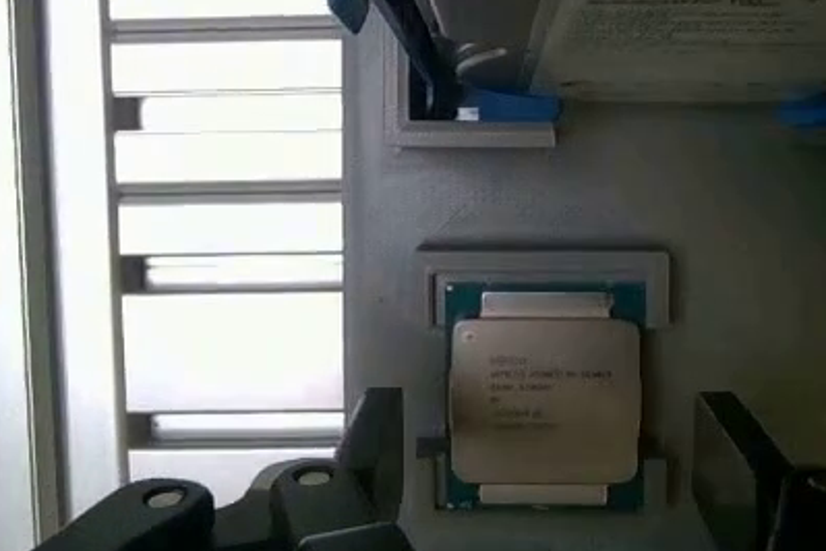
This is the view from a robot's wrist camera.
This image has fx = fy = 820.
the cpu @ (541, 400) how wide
4.3 cm
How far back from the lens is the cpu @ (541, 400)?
18.1 cm
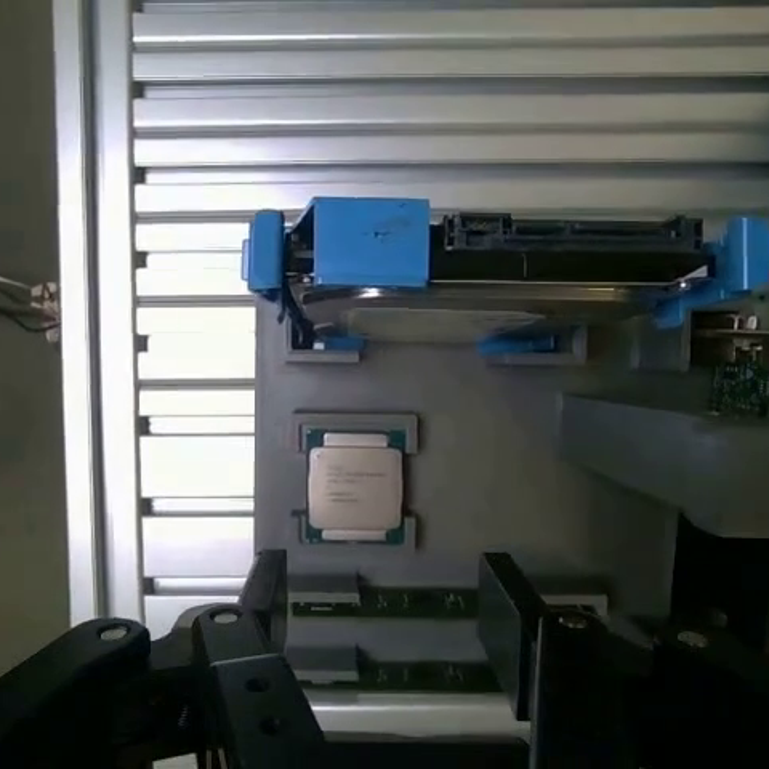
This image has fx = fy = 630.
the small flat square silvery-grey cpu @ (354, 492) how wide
4.3 cm
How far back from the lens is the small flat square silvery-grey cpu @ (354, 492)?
28.4 cm
